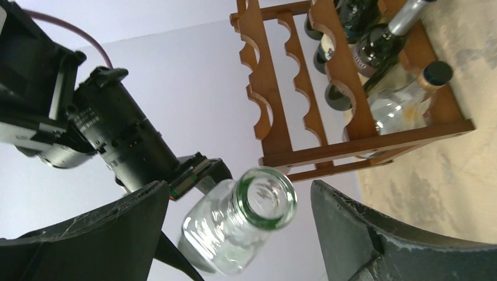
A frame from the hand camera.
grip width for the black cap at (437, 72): 0.03 m.
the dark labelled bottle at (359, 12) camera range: 0.42 m.
